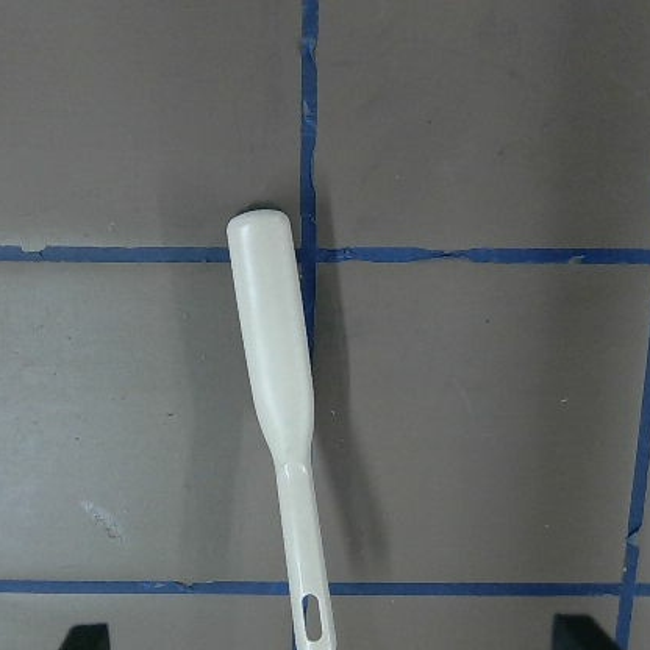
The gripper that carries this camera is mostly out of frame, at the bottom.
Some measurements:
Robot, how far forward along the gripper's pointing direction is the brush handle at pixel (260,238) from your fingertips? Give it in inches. 12
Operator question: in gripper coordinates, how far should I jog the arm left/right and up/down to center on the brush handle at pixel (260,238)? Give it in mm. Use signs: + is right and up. -20, 109
